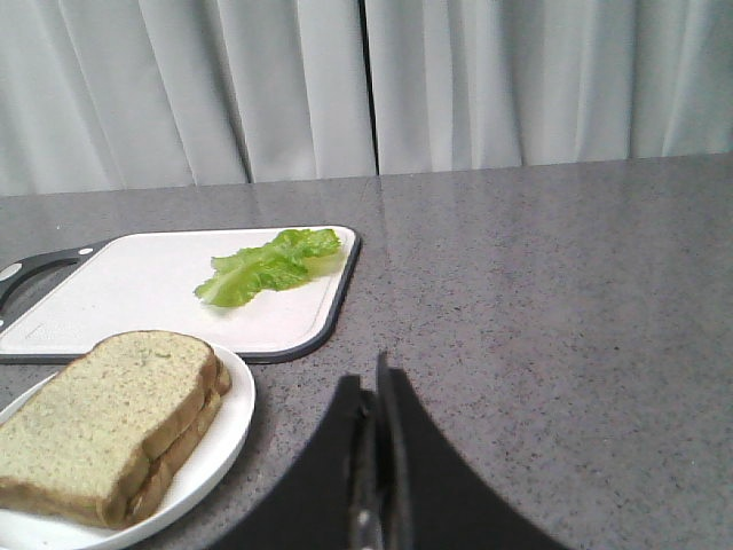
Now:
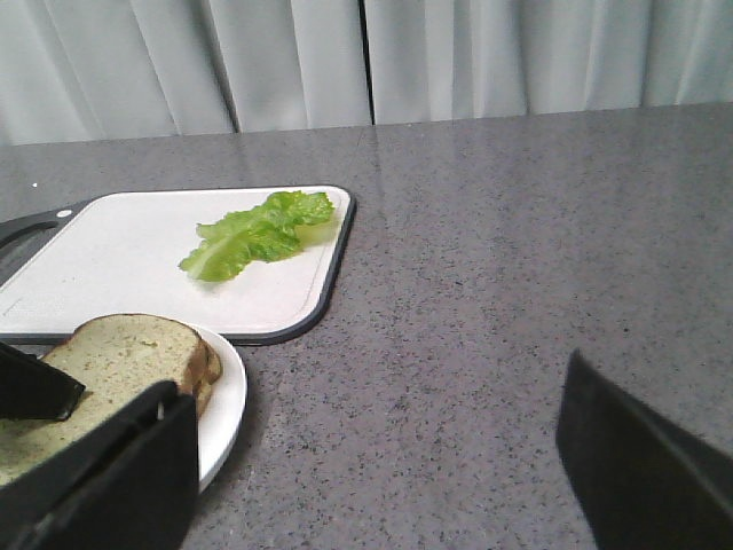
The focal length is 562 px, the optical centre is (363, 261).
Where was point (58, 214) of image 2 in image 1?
[80, 252]
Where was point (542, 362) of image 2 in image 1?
[537, 377]
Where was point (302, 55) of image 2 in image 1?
[313, 111]
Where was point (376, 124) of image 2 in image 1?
[380, 174]
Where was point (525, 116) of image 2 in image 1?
[520, 167]
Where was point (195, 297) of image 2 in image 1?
[208, 321]
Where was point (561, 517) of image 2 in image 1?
[556, 512]
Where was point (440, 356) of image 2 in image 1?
[440, 372]
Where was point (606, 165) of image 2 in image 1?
[597, 208]
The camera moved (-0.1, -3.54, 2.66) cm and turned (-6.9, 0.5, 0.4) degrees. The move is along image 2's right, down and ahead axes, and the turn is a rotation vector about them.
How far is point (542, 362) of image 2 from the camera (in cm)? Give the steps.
Same point in image 1: (537, 377)
Lens distortion: small
With the camera's turn undone = (537, 377) rotated by (6.9, -0.5, -0.4) degrees = (529, 306)
Parallax in y = 306 - 362 = -56 px
Pixels from centre = 306 - 261 = 45 px
Depth = (focal length * move down - pixels from centre * move ahead) / parallax = (562 * (-3.54) - 45 * 2.66) / (-56) = (-1989.48 - 119.7) / (-56) = -2109.18 / (-56) = 37.7 cm
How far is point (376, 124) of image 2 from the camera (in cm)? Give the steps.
Same point in image 1: (380, 174)
Lens distortion: small
With the camera's turn undone = (380, 174) rotated by (6.9, -0.5, -0.4) degrees = (375, 103)
Parallax in y = 103 - 124 = -21 px
Pixels from centre = 103 - 261 = -158 px
Depth = (focal length * move down - pixels from centre * move ahead) / parallax = (562 * (-3.54) - (-158) * 2.66) / (-21) = (-1989.48 - (-420.28)) / (-21) = -1569.2 / (-21) = 74.7 cm
